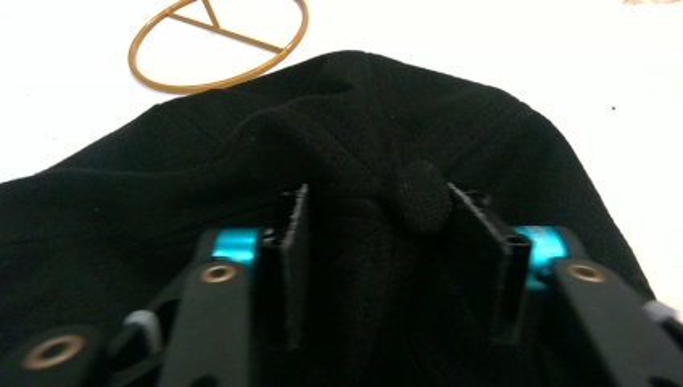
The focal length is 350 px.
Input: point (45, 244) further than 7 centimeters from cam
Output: yes
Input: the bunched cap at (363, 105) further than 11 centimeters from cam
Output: yes
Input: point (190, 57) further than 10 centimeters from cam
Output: yes
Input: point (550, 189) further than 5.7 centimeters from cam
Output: yes
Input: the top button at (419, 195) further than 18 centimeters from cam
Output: no
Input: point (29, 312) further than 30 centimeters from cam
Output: no
